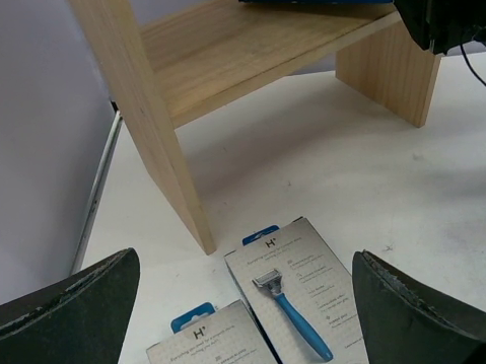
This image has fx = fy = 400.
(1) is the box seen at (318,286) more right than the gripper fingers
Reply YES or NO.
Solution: YES.
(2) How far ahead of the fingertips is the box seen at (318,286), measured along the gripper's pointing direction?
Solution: 129 millimetres.
